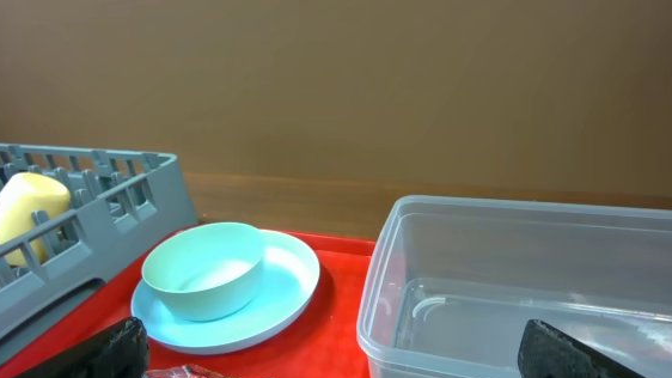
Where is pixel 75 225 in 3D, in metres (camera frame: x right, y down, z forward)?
(-0.257, 0.036, 0.379)

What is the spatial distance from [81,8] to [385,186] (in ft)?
1.982

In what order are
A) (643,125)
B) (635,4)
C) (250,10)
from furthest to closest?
(250,10) > (643,125) > (635,4)

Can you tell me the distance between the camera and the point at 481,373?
0.605 feet

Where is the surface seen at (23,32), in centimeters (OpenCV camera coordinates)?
(-58.7, -29.3, 72.3)

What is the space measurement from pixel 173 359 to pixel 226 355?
43mm

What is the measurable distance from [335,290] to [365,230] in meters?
0.130

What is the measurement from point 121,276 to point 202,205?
0.695ft

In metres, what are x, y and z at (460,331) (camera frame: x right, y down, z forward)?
(0.106, 0.121, 0.327)

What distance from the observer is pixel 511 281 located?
0.353 metres

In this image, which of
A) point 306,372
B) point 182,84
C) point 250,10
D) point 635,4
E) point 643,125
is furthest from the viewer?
point 182,84

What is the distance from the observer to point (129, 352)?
8.5 cm

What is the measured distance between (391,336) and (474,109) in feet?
1.309

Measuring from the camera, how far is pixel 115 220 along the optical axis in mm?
424

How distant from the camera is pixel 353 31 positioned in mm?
559

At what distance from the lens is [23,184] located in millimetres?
408

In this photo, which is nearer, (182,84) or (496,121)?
(496,121)

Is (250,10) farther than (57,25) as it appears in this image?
No

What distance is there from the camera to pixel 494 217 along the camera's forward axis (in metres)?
0.325

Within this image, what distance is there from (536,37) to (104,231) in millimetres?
563

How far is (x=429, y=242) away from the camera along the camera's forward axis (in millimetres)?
350

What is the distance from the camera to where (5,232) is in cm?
39.6

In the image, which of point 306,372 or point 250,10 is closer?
point 306,372
